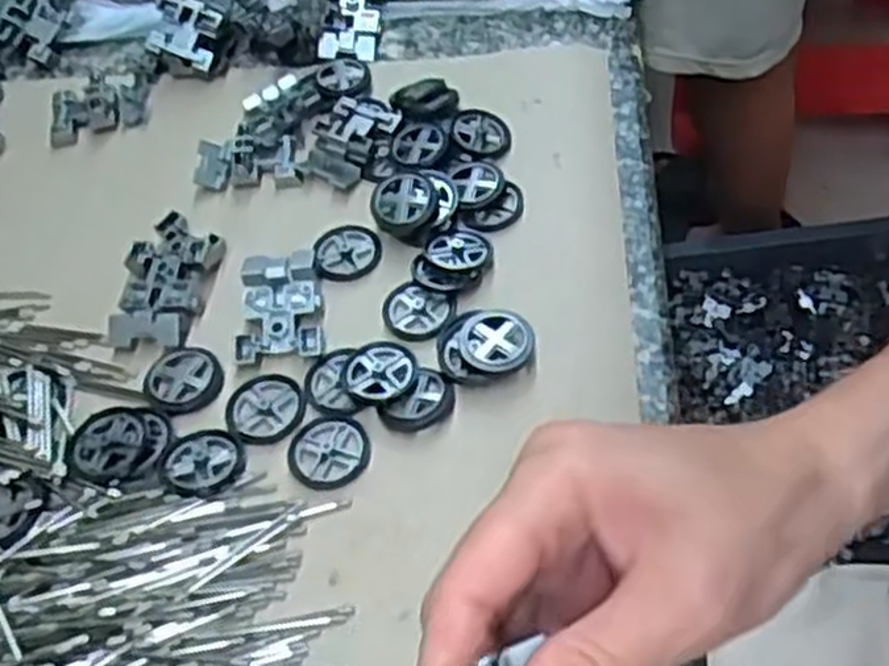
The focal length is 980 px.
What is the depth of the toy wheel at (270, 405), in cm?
35.7
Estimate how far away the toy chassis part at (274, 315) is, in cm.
37.8
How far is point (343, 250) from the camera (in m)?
0.404
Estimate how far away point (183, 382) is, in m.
0.362
